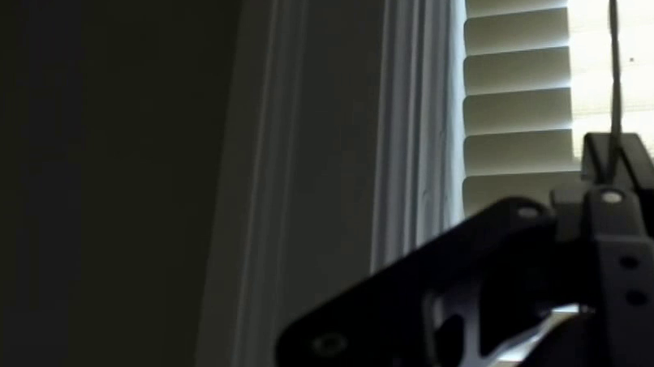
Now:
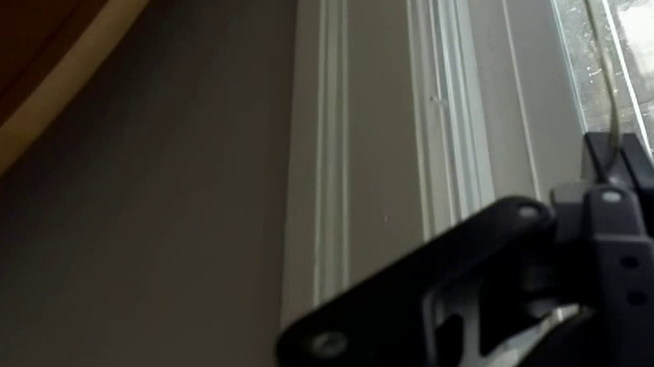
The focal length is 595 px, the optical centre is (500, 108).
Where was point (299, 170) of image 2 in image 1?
out of view
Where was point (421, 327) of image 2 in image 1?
on the gripper
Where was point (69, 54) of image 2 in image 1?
out of view
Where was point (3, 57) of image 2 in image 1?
out of view
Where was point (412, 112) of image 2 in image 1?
out of view
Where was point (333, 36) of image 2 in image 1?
out of view
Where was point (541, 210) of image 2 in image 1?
on the gripper
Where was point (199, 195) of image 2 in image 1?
out of view
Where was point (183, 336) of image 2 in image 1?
out of view
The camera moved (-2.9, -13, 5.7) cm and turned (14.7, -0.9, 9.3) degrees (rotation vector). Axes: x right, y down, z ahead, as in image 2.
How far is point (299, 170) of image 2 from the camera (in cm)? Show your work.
Same point in image 1: out of view, so can't triangulate
Depth: about 33.8 cm
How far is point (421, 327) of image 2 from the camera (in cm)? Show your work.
Same point in image 1: it moves with the camera, so can't triangulate
Depth: about 9.1 cm
